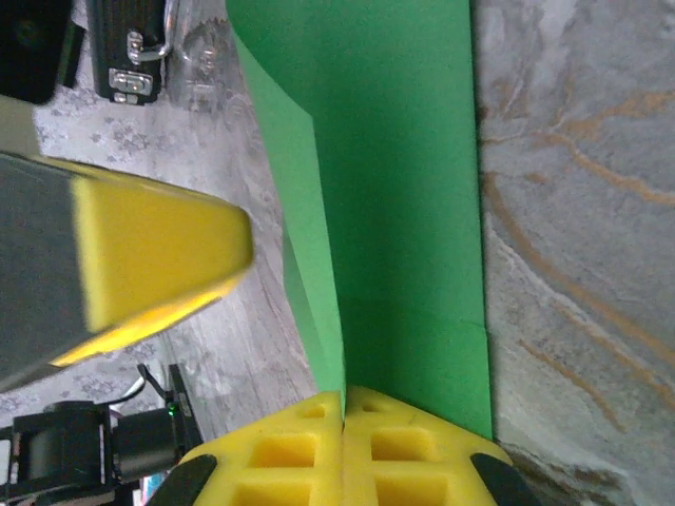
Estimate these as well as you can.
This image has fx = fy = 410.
A string stretched from the spot at pixel (393, 337) to the spot at pixel (57, 200) would measure 80 millimeters.
The spot at pixel (173, 136) has a depth from the camera of 432 millimeters.
From the lens, the spot at pixel (335, 71) is about 95 millimeters away.
The spot at pixel (466, 341) lies at roughly 76 millimeters from the camera.
The spot at pixel (57, 200) has a depth from the camera of 91 millimeters.
